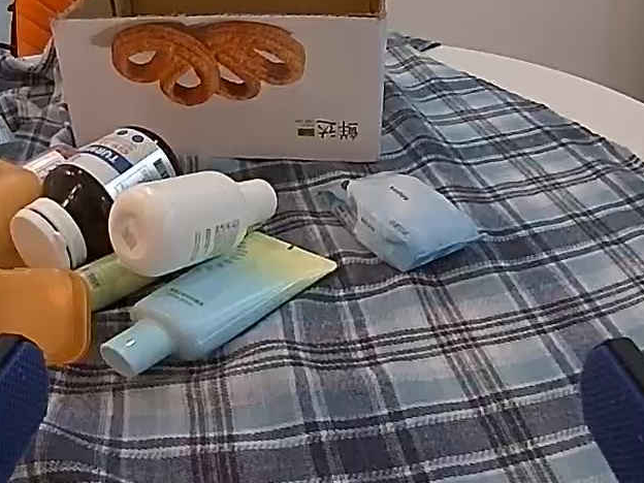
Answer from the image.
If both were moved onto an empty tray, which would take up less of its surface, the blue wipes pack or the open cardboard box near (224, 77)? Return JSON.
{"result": "the blue wipes pack"}
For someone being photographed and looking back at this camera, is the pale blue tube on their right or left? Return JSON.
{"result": "right"}
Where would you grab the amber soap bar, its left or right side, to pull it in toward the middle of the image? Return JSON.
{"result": "right"}
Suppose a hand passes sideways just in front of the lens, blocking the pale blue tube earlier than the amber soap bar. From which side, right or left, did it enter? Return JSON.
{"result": "right"}
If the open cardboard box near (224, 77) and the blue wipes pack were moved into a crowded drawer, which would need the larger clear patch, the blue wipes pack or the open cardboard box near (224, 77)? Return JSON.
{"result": "the open cardboard box"}
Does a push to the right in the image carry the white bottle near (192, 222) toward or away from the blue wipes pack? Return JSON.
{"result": "toward"}
